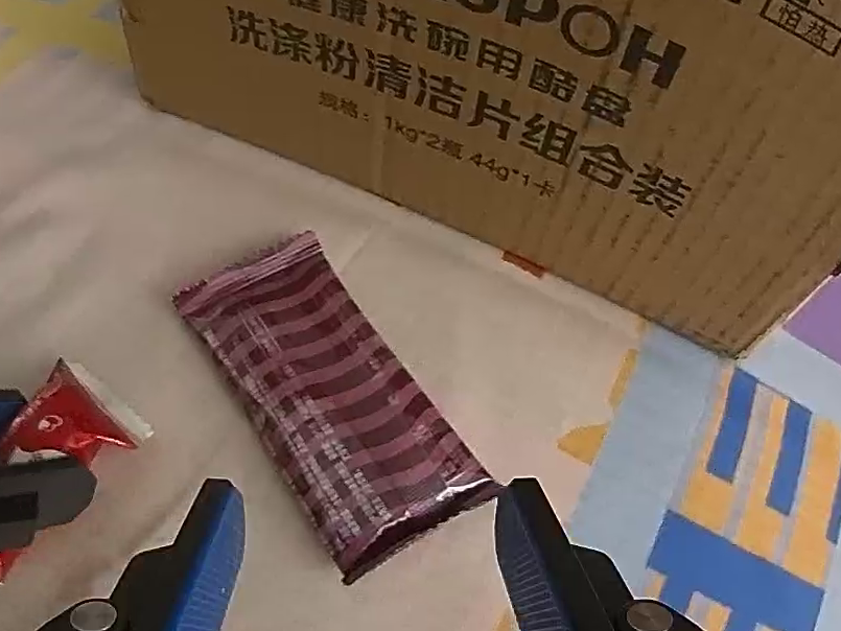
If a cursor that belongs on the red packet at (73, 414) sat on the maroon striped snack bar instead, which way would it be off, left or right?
right
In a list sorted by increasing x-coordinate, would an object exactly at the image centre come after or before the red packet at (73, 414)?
after
